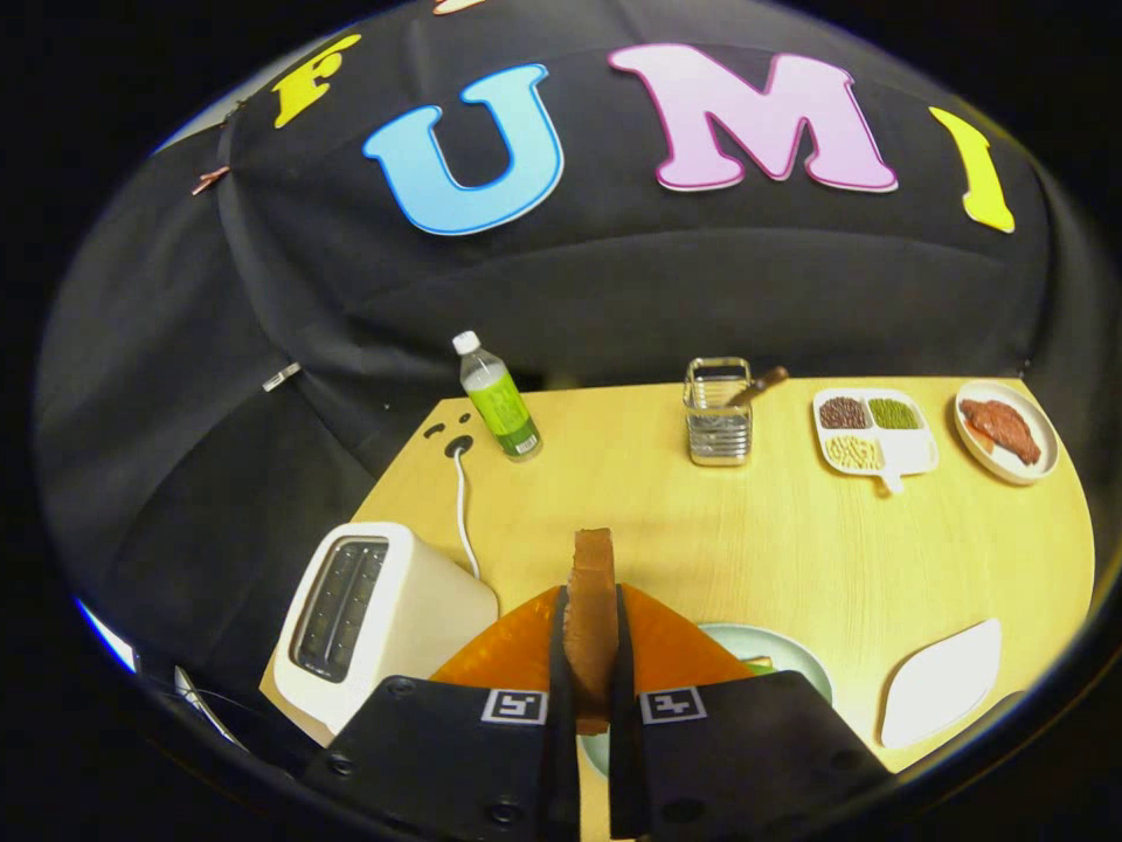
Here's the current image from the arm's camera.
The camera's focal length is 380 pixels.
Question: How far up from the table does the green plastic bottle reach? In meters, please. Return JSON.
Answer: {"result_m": 0.205}

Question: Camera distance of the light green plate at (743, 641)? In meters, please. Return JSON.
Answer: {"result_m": 0.250}

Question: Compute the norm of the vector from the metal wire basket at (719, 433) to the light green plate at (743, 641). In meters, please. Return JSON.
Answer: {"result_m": 0.262}

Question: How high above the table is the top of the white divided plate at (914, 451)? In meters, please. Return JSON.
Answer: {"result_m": 0.023}

